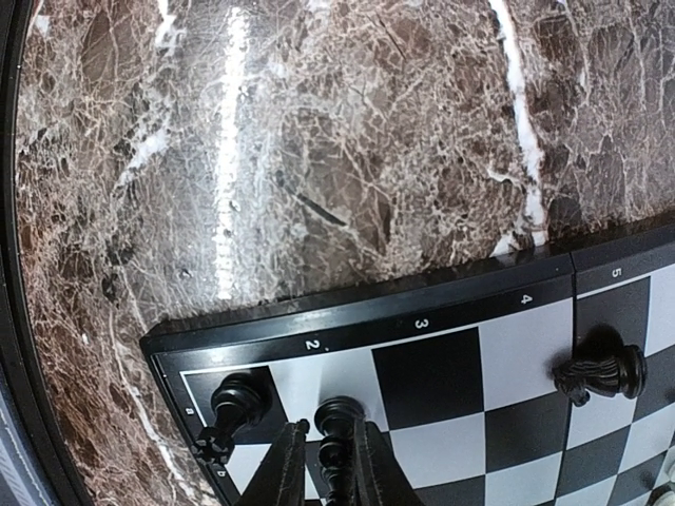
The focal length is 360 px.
Prompt: what depth is point (x=489, y=377) at
Response: From the lens, point (x=489, y=377) is about 9.9 centimeters away.

Prompt: Say the depth of point (x=23, y=245).
Response: From the lens, point (x=23, y=245) is about 12.8 centimeters away.

Prompt: Range to point (x=473, y=246)?
Response: Point (x=473, y=246) sits 10.7 centimeters from the camera.

Prompt: Say the depth of point (x=275, y=366).
Response: The distance from the camera to point (x=275, y=366) is 10.6 centimeters.

Prompt: depth of point (x=57, y=92)
Response: Point (x=57, y=92) sits 11.0 centimeters from the camera.

Prompt: Tell me how far into the scene point (x=486, y=311) sits, measured from the camera.
Response: The distance between the lens and point (x=486, y=311) is 9.5 centimeters.

Prompt: I'm wondering how far point (x=23, y=245) is from point (x=338, y=305).
Response: A straight line from point (x=338, y=305) to point (x=23, y=245) would be 14.9 centimeters long.

Prompt: I need to know if point (x=338, y=305) is closer than 4 centimeters to the camera.
Response: no

